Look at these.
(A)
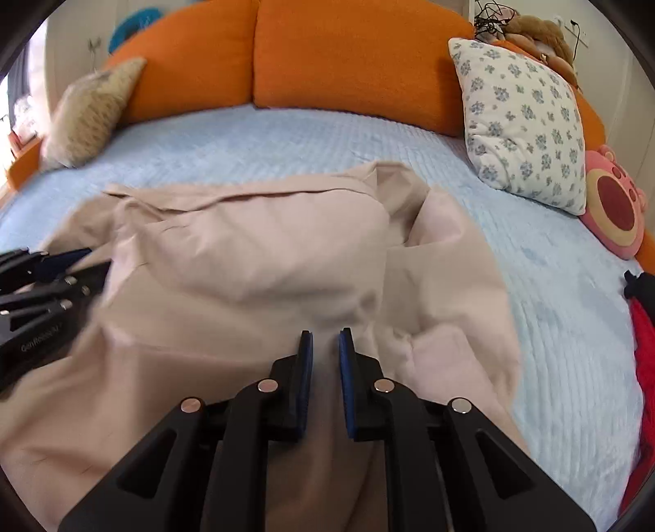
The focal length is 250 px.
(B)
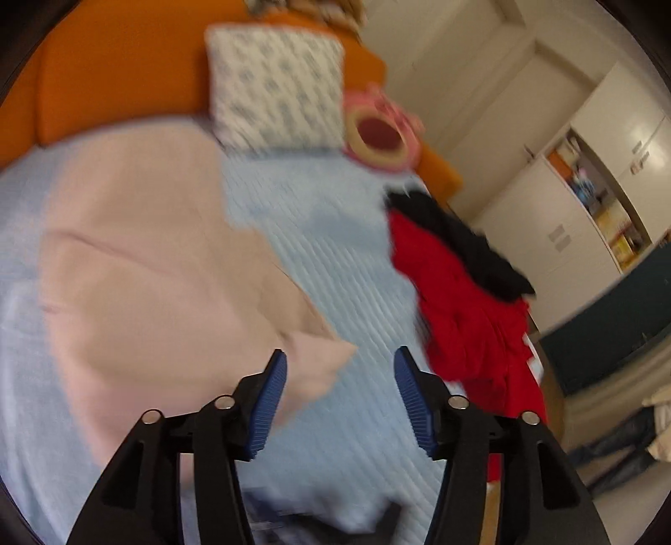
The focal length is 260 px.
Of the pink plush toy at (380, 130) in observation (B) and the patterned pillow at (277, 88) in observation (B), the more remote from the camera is the pink plush toy.
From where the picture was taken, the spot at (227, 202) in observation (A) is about 15.8 centimeters away.
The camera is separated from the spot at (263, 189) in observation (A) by 16.2 centimeters.
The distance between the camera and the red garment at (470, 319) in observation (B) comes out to 46.7 centimeters.
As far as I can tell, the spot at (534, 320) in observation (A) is 18.8 centimeters from the camera.
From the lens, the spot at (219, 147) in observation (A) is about 40.4 centimeters away.
